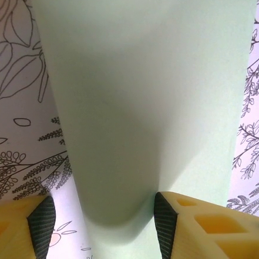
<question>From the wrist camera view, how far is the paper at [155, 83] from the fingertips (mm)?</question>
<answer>52</answer>
